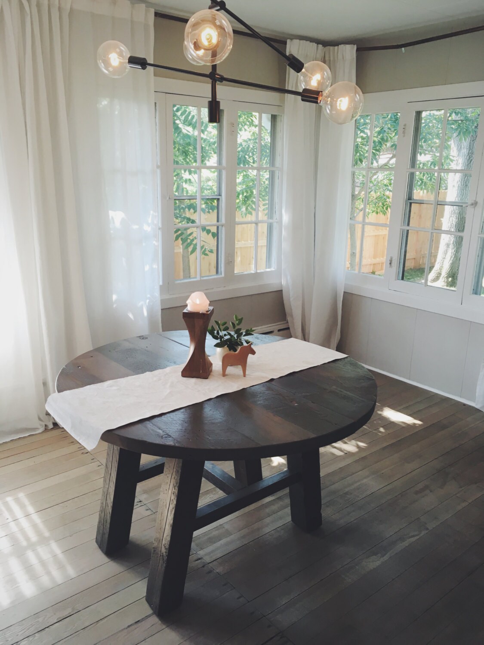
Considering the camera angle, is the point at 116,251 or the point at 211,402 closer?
the point at 211,402

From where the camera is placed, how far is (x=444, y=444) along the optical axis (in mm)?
3232

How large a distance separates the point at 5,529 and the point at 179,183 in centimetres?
245

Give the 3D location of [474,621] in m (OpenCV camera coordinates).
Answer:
(0.85, 1.10, 1.94)

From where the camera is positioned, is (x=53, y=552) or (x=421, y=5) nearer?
(x=53, y=552)

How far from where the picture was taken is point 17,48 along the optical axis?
111 inches

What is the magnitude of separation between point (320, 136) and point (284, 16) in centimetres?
97

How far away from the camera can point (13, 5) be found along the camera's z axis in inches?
108

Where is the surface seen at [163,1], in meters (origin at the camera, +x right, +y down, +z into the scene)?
(-0.48, -1.96, 3.23)

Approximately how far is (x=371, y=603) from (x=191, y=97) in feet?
10.5

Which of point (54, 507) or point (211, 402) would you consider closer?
point (211, 402)

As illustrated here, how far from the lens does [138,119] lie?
10.9 ft

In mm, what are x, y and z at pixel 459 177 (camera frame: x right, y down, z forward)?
(1518, -1015, 3695)

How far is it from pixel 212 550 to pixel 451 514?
1.17 meters

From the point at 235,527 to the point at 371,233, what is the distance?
2759 millimetres

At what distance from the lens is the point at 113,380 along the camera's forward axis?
210cm

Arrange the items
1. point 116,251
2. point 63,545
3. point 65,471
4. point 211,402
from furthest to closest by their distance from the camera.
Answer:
1. point 116,251
2. point 65,471
3. point 63,545
4. point 211,402

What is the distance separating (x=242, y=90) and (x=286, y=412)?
9.58 ft

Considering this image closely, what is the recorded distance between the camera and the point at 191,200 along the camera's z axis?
386 cm

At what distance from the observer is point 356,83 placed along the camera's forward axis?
4.18 metres

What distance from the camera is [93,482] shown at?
275 centimetres

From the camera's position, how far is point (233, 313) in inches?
169

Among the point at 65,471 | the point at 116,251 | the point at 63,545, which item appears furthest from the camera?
the point at 116,251
